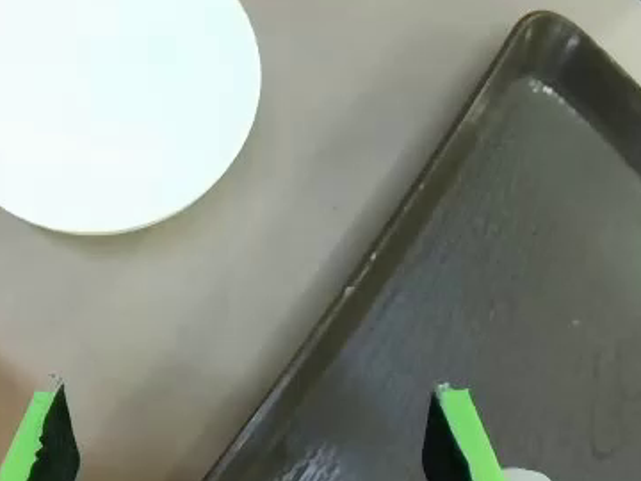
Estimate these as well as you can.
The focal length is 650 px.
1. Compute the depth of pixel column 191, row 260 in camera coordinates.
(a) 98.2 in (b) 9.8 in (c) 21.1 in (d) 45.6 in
(b) 9.8 in
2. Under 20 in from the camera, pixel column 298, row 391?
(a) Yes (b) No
(a) Yes
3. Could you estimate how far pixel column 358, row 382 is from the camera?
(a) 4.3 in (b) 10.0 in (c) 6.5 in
(b) 10.0 in
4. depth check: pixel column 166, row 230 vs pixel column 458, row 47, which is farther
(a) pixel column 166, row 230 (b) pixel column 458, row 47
(b) pixel column 458, row 47
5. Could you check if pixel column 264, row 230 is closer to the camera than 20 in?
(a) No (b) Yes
(b) Yes
